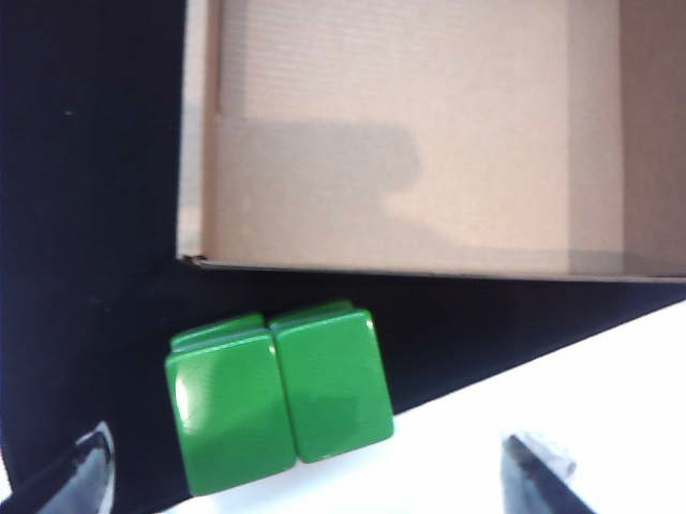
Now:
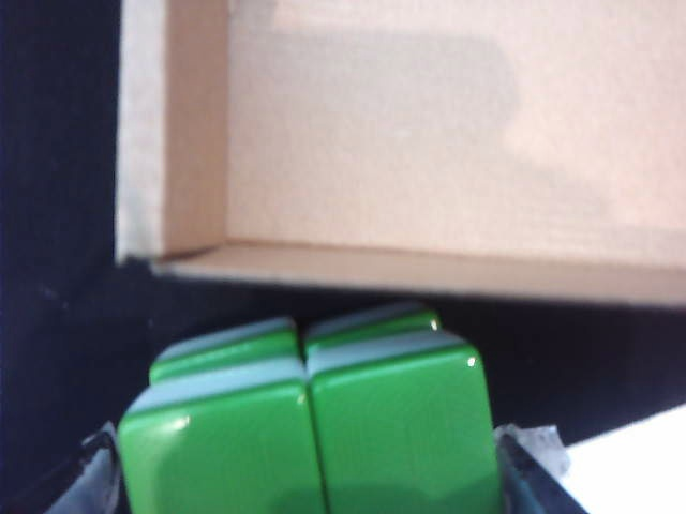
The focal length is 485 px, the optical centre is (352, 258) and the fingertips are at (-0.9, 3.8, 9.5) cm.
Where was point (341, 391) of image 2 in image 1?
[293, 336]
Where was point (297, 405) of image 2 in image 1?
[268, 345]
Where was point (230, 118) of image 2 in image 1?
[218, 186]
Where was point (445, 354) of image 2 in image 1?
[353, 313]
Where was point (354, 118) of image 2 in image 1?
[298, 184]
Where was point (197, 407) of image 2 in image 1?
[210, 348]
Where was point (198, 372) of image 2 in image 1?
[207, 338]
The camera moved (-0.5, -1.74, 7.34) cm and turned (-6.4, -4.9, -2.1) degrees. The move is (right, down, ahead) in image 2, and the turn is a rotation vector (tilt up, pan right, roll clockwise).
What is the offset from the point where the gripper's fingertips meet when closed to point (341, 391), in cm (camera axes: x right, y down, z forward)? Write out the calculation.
Same point in image 1: (293, 336)
Lens distortion: small
Corrected for the turn = (293, 336) rotated by (6.4, 4.9, 2.1) degrees = (333, 279)
Disparity in y = 279 − 391 = -112 px
Pixels from centre = 279 − 258 = 21 px
Depth = (focal length × move down − pixels from centre × move ahead) / disparity = (485 × (-1.74) − 21 × 7.34) / (-112) = (-843.9 − 154.14) / (-112) = -998.04 / (-112) = 8.9 cm
Right of the camera = (x − centre x) × depth / focal length = (341 − 352) × 8.9 / 485 = -0.2 cm
Down from the camera = (y − centre y) × depth / focal length = (391 − 258) × 8.9 / 485 = 2.4 cm
From the fingertips = (right, down, depth) − fingertips = (-0.2, 2.4, 8.9) − (-0.9, 3.8, 9.5) = (0.7, -1.4, -0.6) cm
Is that point where the fingertips would close? maybe
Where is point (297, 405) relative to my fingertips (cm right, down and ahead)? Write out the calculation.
Same point in image 1: (268, 345)
Lens distortion: small
Corrected for the turn = (268, 345) rotated by (6.4, 4.9, 2.1) degrees = (309, 287)
Disparity in y = 287 − 405 = -118 px
Pixels from centre = 287 − 258 = 29 px
Depth = (focal length × move down − pixels from centre × move ahead) / disparity = (485 × (-1.74) − 29 × 7.34) / (-118) = (-843.9 − 212.86) / (-118) = -1056.76 / (-118) = 9.0 cm
Right of the camera = (x − centre x) × depth / focal length = (297 − 352) × 9.0 / 485 = -1.0 cm
Down from the camera = (y − centre y) × depth / focal length = (405 − 258) × 9.0 / 485 = 2.7 cm
From the fingertips = (right, down, depth) − fingertips = (-1.0, 2.7, 9.0) − (-0.9, 3.8, 9.5) = (-0.1, -1.1, -0.5) cm
Is that point where the fingertips would close? maybe
